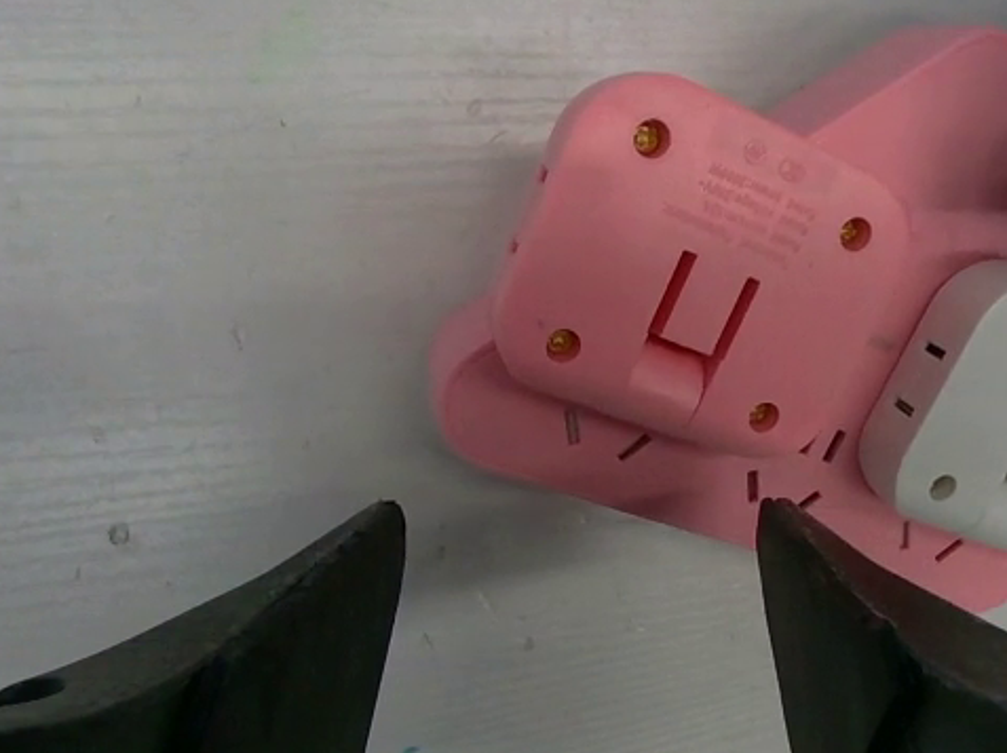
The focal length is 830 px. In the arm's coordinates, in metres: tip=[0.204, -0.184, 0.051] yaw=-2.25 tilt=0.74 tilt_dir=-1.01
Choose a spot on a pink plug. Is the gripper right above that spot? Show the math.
Pink plug: at (682, 344)
Going straight down, the gripper lands at: (569, 497)
Gap right in the image ≈ 0.015 m
Gap up in the image ≈ 0.030 m
Image right, in the arm's axes = (cos(yaw), sin(yaw)) = (cos(-2.25), sin(-2.25)) = (-0.628, -0.778)
Image up, in the arm's axes = (-sin(yaw), cos(yaw)) = (0.778, -0.628)
Move = gap right · image right + gap up · image up = 0.015 · (-0.628, -0.778) + 0.030 · (0.778, -0.628) = (0.014, -0.031) m
Target = tip + move = (0.204, -0.184) + (0.014, -0.031) = (0.218, -0.215) m
Distance to move = √(0.014² + (-0.031)²) = 0.034 m
Lined up (within 0.02 m)? 0.034 ≥ 0.02, so no
